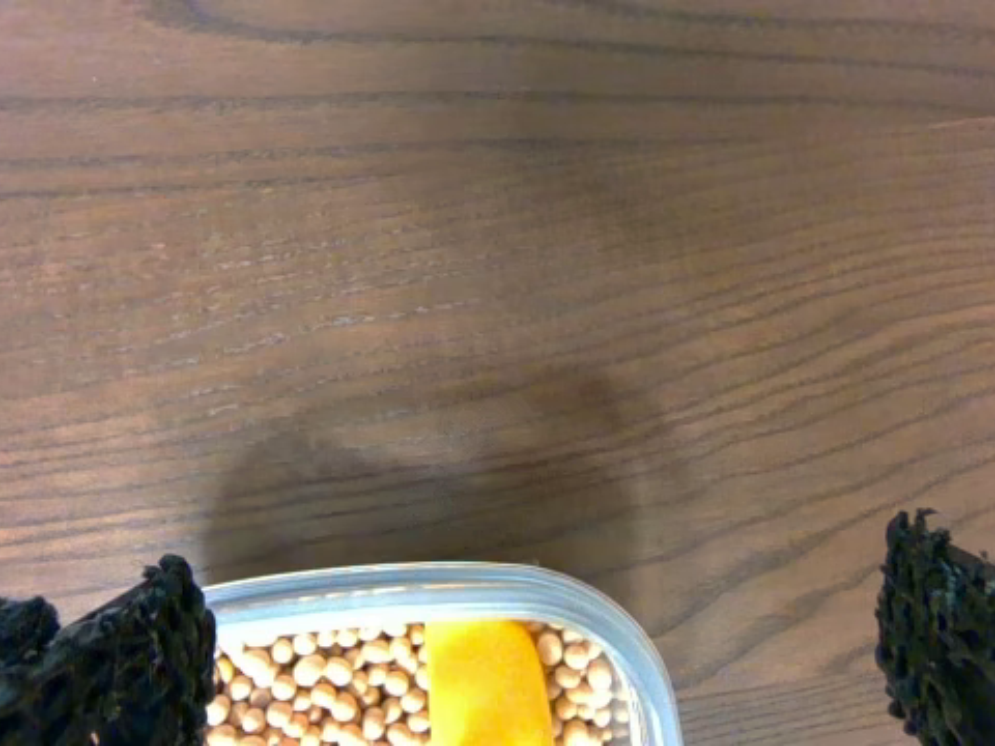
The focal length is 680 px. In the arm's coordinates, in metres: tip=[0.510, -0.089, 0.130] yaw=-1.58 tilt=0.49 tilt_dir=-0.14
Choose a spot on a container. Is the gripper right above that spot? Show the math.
Container: pixel (428, 591)
Going straight down, the gripper lands at: (498, 493)
Offset right in the image: about -0.018 m
Offset up in the image: about -0.014 m
Image right, in the arm's axes = (cos(yaw), sin(yaw)) = (cos(-1.58), sin(-1.58)) = (-0.009, -1.000)
Image up, in the arm's axes = (-sin(yaw), cos(yaw)) = (1.000, -0.009)
Move = offset right * image right + offset up * image up = -0.018 * (-0.009, -1.000) + (-0.014) * (1.000, -0.009) = (-0.014, 0.018) m
New position = tip + move = (0.510, -0.089) + (-0.014, 0.018) = (0.496, -0.071) m
Distance to move = sqrt((-0.014)^2 + 0.018^2) = 0.023 m
Lined up (within 0.02 m)? 0.023 >= 0.02, so no
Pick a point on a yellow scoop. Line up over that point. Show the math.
Yellow scoop: pixel (486, 676)
Going straight down, the gripper lands at: (498, 493)
Offset right in the image: about -0.005 m
Offset up in the image: about -0.037 m
Image right, in the arm's axes = (cos(yaw), sin(yaw)) = (cos(-1.58), sin(-1.58)) = (-0.009, -1.000)
Image up, in the arm's axes = (-sin(yaw), cos(yaw)) = (1.000, -0.009)
Move = offset right * image right + offset up * image up = -0.005 * (-0.009, -1.000) + (-0.037) * (1.000, -0.009) = (-0.037, 0.005) m
New position = tip + move = (0.510, -0.089) + (-0.037, 0.005) = (0.473, -0.084) m
Distance to move = sqrt((-0.037)^2 + 0.005^2) = 0.037 m
Lined up before the move (within 0.02 m)? 0.037 >= 0.02, so no
